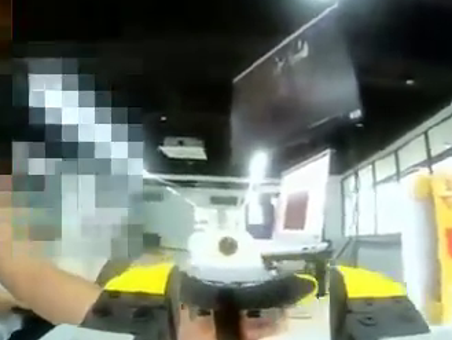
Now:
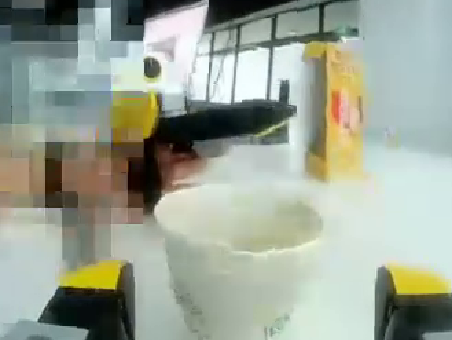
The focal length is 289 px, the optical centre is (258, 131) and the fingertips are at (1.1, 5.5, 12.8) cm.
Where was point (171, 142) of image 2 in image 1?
[245, 309]
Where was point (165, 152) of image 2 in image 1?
[244, 316]
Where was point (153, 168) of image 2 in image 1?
[235, 328]
